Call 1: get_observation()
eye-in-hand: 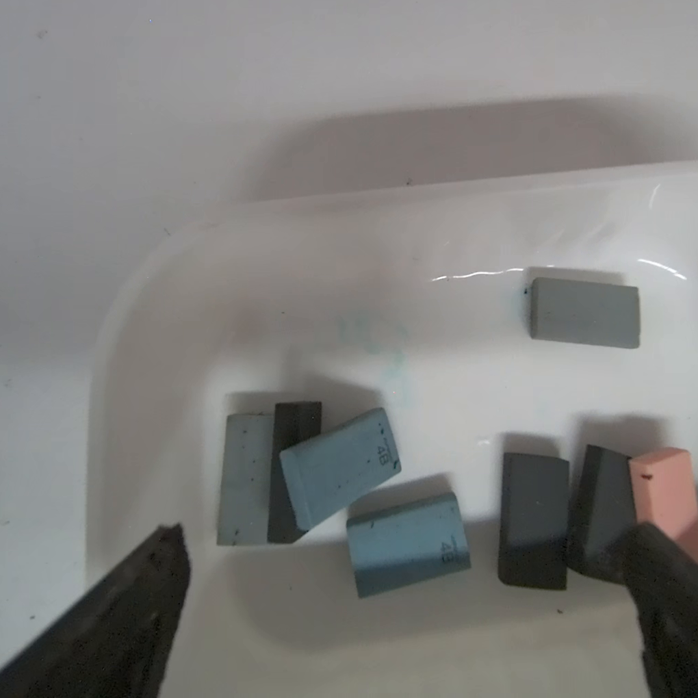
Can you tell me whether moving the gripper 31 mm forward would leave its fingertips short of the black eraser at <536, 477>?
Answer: yes
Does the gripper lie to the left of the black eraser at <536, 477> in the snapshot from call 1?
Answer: yes
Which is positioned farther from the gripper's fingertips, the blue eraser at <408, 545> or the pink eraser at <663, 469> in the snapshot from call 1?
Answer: the pink eraser
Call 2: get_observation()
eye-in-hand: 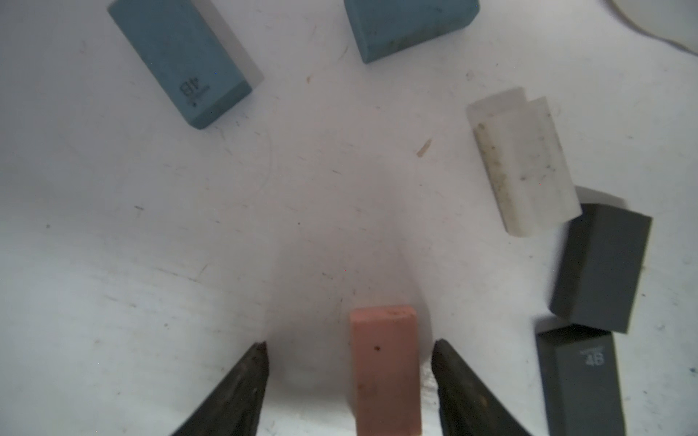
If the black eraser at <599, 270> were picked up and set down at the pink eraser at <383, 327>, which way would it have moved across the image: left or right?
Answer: left
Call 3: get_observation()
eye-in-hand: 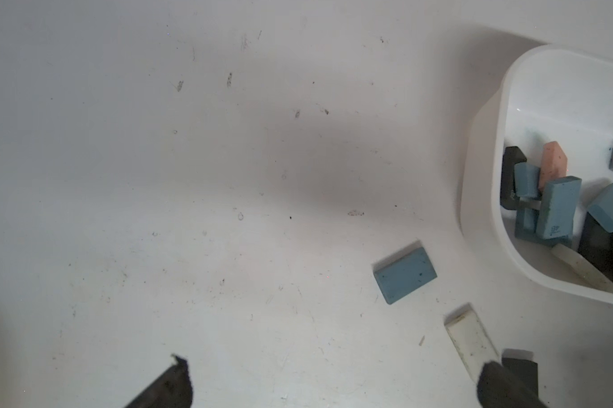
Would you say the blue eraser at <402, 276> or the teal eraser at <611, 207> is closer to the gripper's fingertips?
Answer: the blue eraser
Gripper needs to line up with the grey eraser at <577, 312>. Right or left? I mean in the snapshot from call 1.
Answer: right
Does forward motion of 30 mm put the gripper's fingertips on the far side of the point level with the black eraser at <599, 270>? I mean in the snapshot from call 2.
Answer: yes
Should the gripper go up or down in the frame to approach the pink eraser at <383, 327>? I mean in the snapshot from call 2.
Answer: up
